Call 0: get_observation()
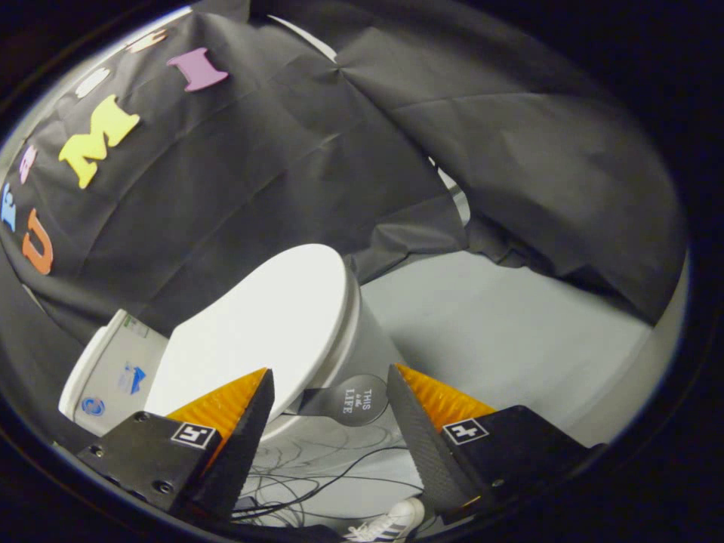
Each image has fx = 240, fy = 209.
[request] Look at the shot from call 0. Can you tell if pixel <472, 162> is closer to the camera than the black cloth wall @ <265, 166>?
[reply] Yes
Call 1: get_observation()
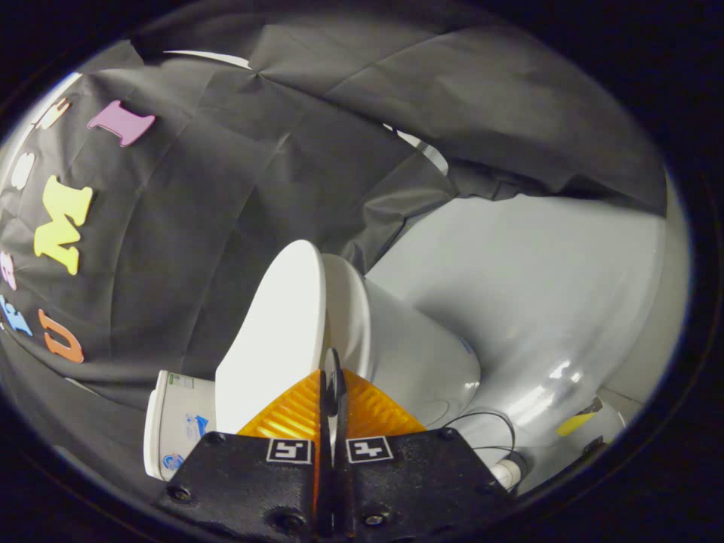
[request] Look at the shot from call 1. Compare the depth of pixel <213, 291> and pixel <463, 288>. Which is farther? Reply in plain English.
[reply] Between pixel <213, 291> and pixel <463, 288>, the more distant from the lens is pixel <213, 291>.
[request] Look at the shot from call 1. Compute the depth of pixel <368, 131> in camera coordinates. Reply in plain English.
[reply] Measured from the camera, pixel <368, 131> is 676 millimeters away.
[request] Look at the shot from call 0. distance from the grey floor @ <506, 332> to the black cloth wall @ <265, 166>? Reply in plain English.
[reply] The Euclidean distance from the grey floor @ <506, 332> to the black cloth wall @ <265, 166> measures 927 millimeters.
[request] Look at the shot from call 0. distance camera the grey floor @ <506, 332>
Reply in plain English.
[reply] Measured from the camera, the grey floor @ <506, 332> is 496 millimeters away.
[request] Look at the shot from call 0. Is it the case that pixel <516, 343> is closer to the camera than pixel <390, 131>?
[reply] Yes
